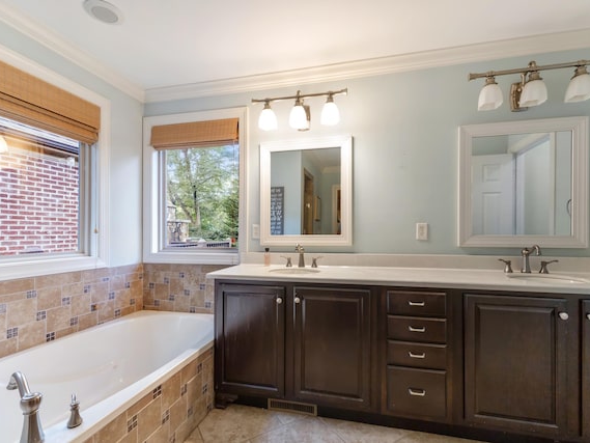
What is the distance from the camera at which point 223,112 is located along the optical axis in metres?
2.54

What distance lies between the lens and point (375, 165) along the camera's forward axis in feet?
7.35

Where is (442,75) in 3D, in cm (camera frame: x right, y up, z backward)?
(103, 103, -212)

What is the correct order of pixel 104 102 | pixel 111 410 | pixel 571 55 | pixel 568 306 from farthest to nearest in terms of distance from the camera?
pixel 104 102 > pixel 571 55 > pixel 568 306 > pixel 111 410

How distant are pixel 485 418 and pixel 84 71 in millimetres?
3302

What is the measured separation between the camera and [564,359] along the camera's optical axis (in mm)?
1494

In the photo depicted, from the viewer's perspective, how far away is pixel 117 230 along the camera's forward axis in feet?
7.95

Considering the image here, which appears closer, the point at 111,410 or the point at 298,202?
the point at 111,410

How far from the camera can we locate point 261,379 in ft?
6.15

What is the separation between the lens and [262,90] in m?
2.46

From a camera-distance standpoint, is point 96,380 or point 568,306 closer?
point 568,306

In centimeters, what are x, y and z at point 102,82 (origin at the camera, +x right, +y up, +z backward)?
(-146, 105, -230)

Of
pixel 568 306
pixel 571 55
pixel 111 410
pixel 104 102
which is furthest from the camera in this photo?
pixel 104 102

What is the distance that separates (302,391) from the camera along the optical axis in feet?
5.96

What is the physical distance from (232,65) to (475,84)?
1730 mm

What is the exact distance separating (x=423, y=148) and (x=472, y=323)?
1188 mm

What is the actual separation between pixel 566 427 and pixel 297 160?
7.21 ft

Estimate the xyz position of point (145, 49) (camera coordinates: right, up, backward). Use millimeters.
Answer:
(-1011, 1167, -2059)

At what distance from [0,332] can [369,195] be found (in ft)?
7.80

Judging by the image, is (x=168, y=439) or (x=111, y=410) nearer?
(x=111, y=410)

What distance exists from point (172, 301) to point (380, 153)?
2.10m

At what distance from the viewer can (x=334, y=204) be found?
7.55ft

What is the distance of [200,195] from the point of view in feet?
8.91
